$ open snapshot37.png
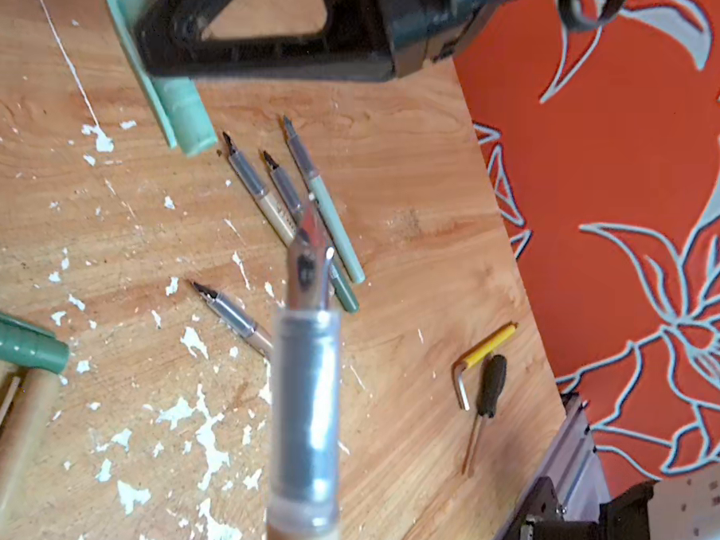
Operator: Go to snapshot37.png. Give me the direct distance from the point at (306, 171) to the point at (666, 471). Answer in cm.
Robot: ~65.6 cm.
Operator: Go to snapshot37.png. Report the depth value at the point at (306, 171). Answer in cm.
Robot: ~39.2 cm.
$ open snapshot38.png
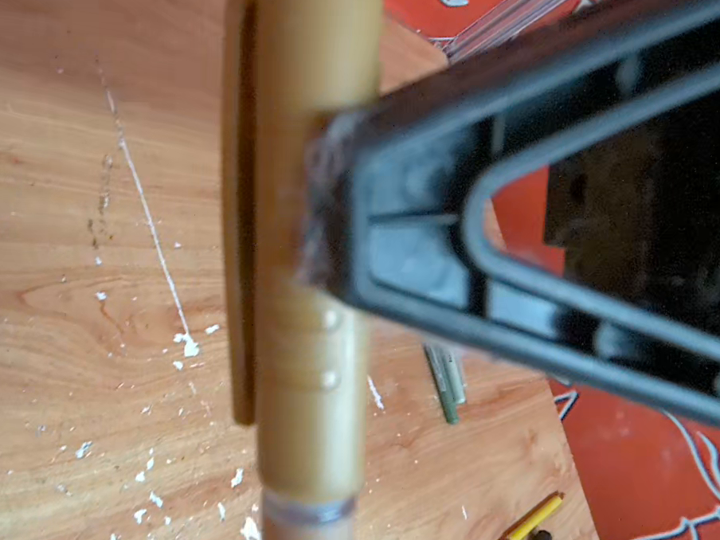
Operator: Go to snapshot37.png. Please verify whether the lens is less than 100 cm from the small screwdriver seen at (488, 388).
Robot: Yes.
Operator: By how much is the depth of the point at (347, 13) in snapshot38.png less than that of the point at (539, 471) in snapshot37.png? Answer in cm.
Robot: 55.2 cm.
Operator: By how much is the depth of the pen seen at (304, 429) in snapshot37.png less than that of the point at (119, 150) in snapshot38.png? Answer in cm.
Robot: 23.6 cm.
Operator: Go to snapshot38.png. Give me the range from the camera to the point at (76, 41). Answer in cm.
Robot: ~31.3 cm.
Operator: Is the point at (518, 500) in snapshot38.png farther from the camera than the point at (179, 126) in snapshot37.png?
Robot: Yes.
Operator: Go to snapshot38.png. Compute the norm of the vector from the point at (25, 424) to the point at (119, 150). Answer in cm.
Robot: ~16.0 cm.
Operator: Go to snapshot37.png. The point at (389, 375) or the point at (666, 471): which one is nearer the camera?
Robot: The point at (389, 375).
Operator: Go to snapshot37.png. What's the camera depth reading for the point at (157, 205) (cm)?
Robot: ~28.2 cm.
